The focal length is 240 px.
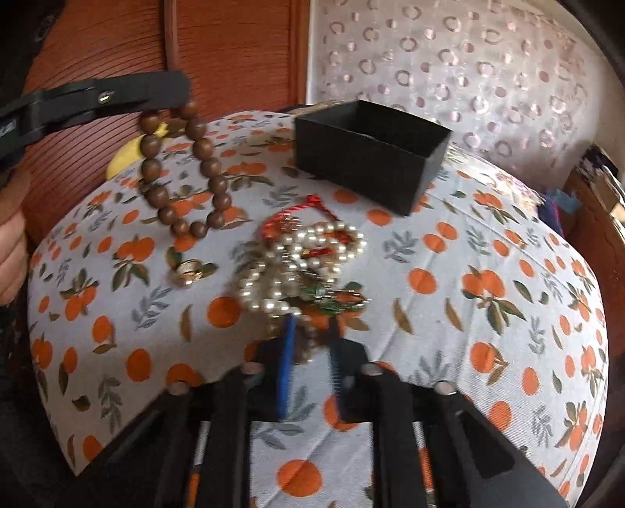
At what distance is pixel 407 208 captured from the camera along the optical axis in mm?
182

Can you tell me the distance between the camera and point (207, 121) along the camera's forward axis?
79.2 cm

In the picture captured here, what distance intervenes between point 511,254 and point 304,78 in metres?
2.343

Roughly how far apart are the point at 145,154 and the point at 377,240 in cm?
15.9

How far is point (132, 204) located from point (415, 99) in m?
2.078

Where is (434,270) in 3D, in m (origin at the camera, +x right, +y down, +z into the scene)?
(0.088, 0.005, 0.156)

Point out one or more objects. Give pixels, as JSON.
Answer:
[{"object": "gold ring", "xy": [188, 270]}, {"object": "bracelet", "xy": [183, 172]}]

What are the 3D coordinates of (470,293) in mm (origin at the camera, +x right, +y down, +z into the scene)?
(114, 21, 144)

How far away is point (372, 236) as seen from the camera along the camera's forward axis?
0.175 meters

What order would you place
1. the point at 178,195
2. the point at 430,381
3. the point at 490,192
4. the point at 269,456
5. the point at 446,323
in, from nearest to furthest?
1. the point at 269,456
2. the point at 430,381
3. the point at 446,323
4. the point at 178,195
5. the point at 490,192

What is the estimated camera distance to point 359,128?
10.67 inches

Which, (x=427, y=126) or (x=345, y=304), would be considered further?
(x=427, y=126)

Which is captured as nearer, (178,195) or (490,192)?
(178,195)

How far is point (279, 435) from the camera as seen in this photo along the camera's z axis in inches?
3.66

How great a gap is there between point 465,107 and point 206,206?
2.044m

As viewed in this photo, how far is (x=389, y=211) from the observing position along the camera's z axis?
19.4cm

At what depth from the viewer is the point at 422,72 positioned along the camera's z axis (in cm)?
127.9

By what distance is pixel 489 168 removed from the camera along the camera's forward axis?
0.895 meters
